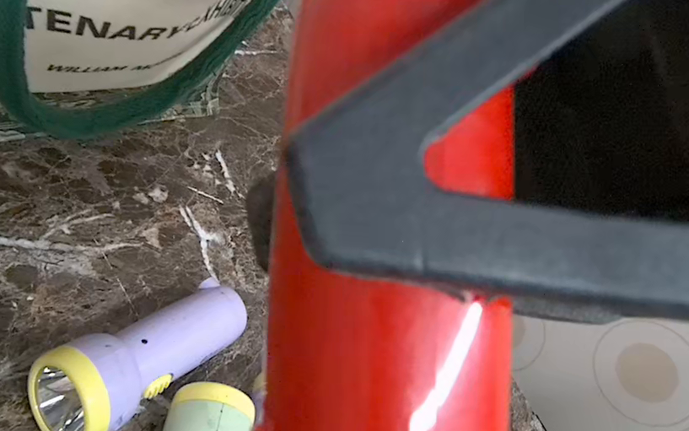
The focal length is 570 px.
The point at (400, 205) is how far from the camera? Tell me briefly.
6.1 cm, roughly.

Give me the range from the camera to the point at (228, 419). Tell me briefly.
The point at (228, 419) sits about 29.9 cm away.

What is the distance between the camera and the point at (381, 398)? Tell me briefly.
Close to 7.1 cm.

Determine the distance from the point at (381, 398) to the point at (343, 313). Tell me briefly.
Looks like 1.1 cm.

How much distance separates the camera from the point at (514, 290)? Tell me briefly.
That's 6.2 cm.

Check which of the point at (343, 313) and the point at (11, 419) is farther from the camera. Tell me briefly.
The point at (11, 419) is the more distant one.

